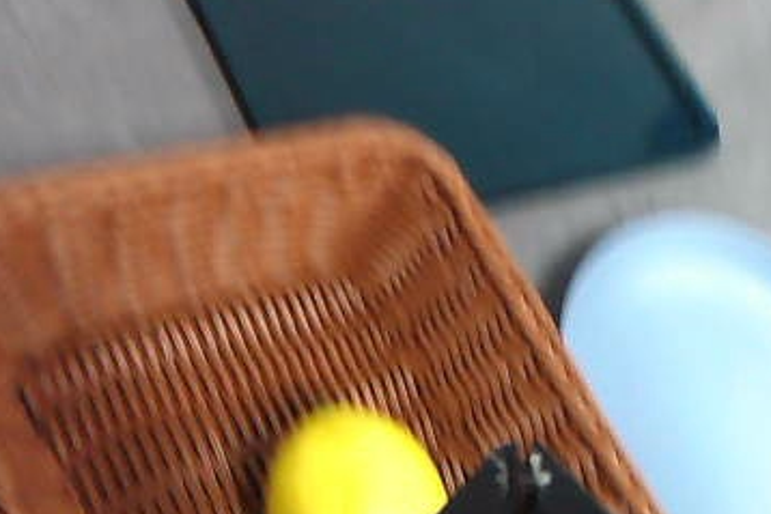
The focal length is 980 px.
1. If the gripper swept sideways toward the lemon @ (352,506), which of its sides, left or right, would the gripper reach first, as seen from the camera?
Right.
2. Which image half, right or left, should the arm drop a lid in so it shares a side with the part of the brown wicker basket @ (250,332)?
Left.
